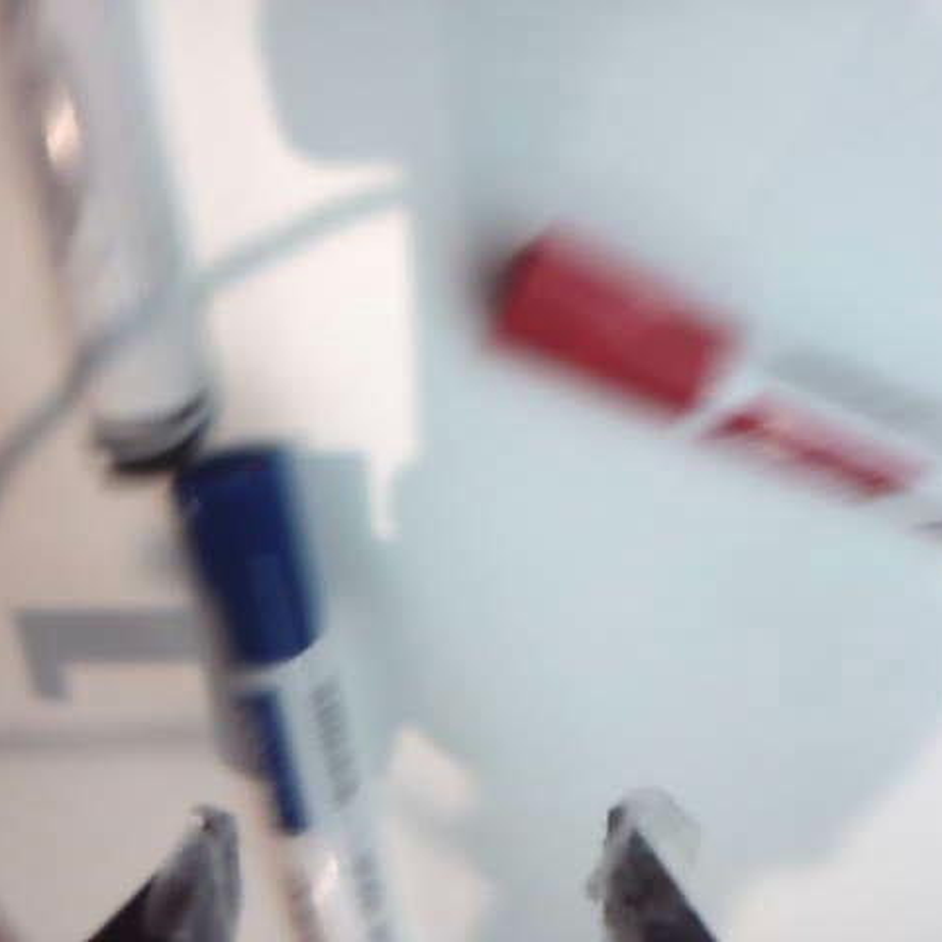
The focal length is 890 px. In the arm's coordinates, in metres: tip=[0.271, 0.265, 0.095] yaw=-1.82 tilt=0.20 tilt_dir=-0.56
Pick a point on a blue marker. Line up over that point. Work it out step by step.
Blue marker: pixel (273, 650)
Spot straight below the gripper: (440, 562)
Error right in the image ≈ -0.027 m
Error up in the image ≈ -0.011 m
Image right, in the arm's axes = (cos(yaw), sin(yaw)) = (cos(-1.82), sin(-1.82)) = (-0.247, -0.969)
Image up, in the arm's axes = (-sin(yaw), cos(yaw)) = (0.969, -0.247)
Move = error right * image right + error up * image up = -0.027 * (-0.247, -0.969) + (-0.011) * (0.969, -0.247) = (-0.004, 0.029) m
Target = tip + move = (0.271, 0.265) + (-0.004, 0.029) = (0.267, 0.294) m
Distance to move = sqrt((-0.004)^2 + 0.029^2) = 0.029 m
Lined up to begin with (within 0.02 m)? 0.029 >= 0.02, so no
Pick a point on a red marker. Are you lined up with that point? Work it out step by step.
Red marker: pixel (656, 352)
Spot straight below the gripper: (440, 562)
Error right in the image ≈ 0.031 m
Error up in the image ≈ 0.041 m
Image right, in the arm's axes = (cos(yaw), sin(yaw)) = (cos(-1.82), sin(-1.82)) = (-0.247, -0.969)
Image up, in the arm's axes = (-sin(yaw), cos(yaw)) = (0.969, -0.247)
Move = error right * image right + error up * image up = 0.031 * (-0.247, -0.969) + 0.041 * (0.969, -0.247) = (0.032, -0.040) m
Target = tip + move = (0.271, 0.265) + (0.032, -0.040) = (0.303, 0.225) m
Distance to move = sqrt(0.032^2 + (-0.040)^2) = 0.051 m
Lined up (within 0.02 m)? 0.051 >= 0.02, so no
